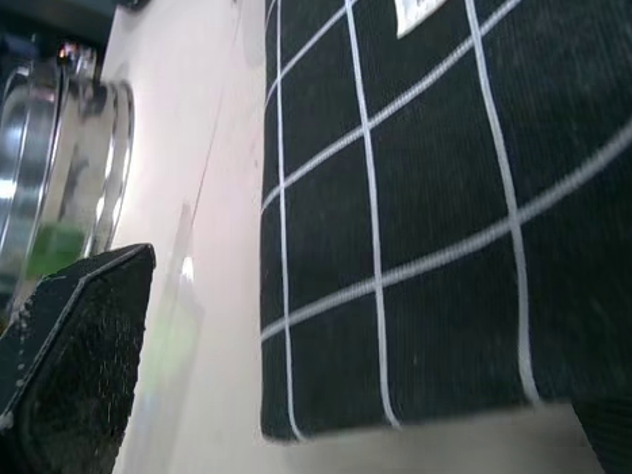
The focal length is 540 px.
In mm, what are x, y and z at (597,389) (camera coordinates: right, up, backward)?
(37, -20, -71)

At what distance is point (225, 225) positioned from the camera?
222 millimetres

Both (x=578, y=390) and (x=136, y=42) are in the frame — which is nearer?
(x=578, y=390)

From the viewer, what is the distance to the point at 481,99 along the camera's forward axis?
0.308ft

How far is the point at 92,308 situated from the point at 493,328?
6.0cm

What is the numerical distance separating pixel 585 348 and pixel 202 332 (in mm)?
172

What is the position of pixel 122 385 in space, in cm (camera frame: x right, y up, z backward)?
(-3.0, -2.3, -8.1)

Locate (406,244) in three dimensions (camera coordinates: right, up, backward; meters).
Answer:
(0.018, -0.001, -0.105)

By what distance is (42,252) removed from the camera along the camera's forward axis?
1.273ft

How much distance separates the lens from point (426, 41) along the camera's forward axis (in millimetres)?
111

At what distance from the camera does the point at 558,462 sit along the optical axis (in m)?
0.088

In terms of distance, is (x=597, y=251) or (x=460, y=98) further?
(x=460, y=98)

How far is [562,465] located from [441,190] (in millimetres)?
50

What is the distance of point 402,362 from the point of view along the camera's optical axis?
10.3cm

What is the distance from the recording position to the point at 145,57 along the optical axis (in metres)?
0.413

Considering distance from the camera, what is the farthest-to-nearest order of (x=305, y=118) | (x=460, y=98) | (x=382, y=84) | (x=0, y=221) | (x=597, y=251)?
(x=0, y=221) > (x=305, y=118) > (x=382, y=84) > (x=460, y=98) > (x=597, y=251)

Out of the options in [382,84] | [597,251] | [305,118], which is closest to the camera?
[597,251]

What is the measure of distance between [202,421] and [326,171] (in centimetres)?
12.0

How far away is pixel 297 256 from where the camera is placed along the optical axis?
5.54 inches

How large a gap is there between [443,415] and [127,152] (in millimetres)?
359

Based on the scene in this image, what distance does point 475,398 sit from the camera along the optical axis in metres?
0.087

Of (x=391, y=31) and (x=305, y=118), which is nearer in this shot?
(x=391, y=31)

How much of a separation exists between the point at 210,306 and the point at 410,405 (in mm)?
133
